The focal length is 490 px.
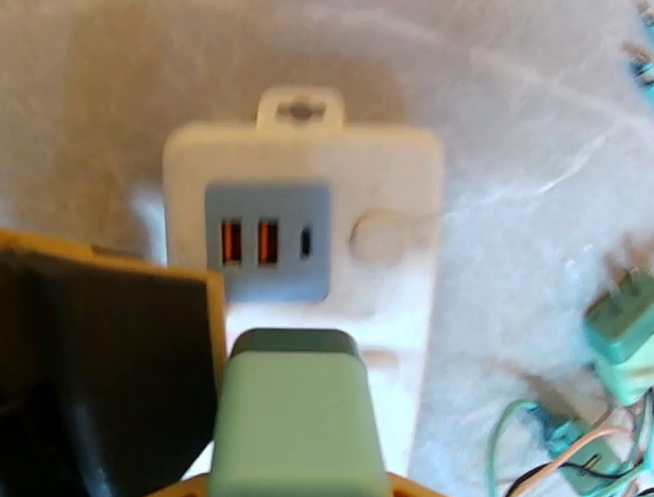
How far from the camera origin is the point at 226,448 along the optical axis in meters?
0.07

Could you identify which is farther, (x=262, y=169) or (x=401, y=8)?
(x=401, y=8)

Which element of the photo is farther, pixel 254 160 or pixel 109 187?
pixel 109 187

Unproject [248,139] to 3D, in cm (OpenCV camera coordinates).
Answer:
(-2.0, -2.8, 12.2)

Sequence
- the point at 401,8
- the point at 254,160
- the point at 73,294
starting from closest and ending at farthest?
the point at 73,294 → the point at 254,160 → the point at 401,8

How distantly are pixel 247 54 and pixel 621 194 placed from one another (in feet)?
0.52

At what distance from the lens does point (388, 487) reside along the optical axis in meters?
0.06

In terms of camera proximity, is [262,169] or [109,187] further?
[109,187]

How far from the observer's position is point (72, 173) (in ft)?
0.48

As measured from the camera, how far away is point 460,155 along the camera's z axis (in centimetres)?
16.1

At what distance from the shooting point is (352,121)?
15.4cm

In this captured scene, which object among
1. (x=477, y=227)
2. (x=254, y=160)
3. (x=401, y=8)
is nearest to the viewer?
(x=254, y=160)

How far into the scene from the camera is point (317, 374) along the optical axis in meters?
0.09

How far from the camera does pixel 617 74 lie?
0.16 metres

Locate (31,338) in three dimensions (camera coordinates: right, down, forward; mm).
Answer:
(-47, 15, 65)

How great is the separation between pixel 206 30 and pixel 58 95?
55mm

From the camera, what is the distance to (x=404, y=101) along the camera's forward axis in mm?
154

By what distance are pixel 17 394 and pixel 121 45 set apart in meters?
0.12

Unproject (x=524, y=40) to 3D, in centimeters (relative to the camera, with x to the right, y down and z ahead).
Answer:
(7.4, -7.5, 15.3)

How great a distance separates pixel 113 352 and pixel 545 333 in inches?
6.74

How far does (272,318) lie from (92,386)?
0.07 meters

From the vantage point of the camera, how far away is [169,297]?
85mm

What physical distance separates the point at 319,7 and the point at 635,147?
142 millimetres
